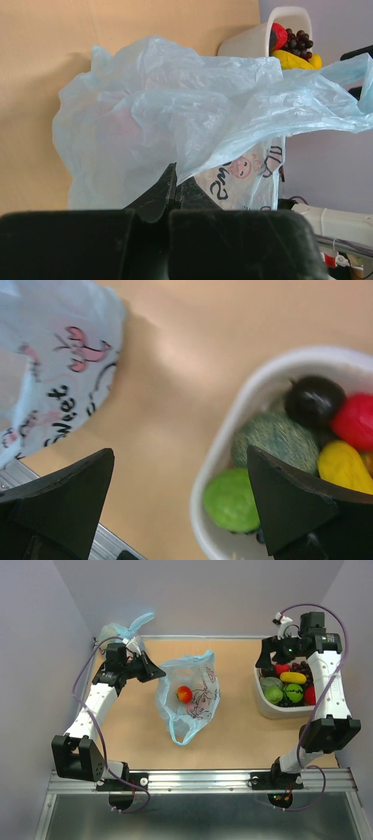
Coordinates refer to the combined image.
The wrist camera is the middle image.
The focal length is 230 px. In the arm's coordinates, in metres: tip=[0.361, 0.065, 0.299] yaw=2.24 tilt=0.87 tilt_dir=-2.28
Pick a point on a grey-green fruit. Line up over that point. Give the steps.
Grey-green fruit: pixel (267, 444)
Spot straight below the gripper: (219, 427)
Error right in the image ≈ 0.070 m
Error up in the image ≈ -0.013 m
Image right, in the arm's axes = (cos(yaw), sin(yaw)) = (cos(2.24), sin(2.24)) = (-0.620, 0.784)
Image up, in the arm's axes = (-sin(yaw), cos(yaw)) = (-0.784, -0.620)
Move = error right · image right + error up · image up = 0.070 · (-0.620, 0.784) + (-0.013) · (-0.784, -0.620) = (-0.033, 0.063) m
New position = tip + move = (0.361, 0.065) + (-0.033, 0.063) = (0.328, 0.128) m
Distance to move = √((-0.033)² + 0.063²) = 0.071 m
Lined up already (within 0.02 m)? 0.071 ≥ 0.02, so no
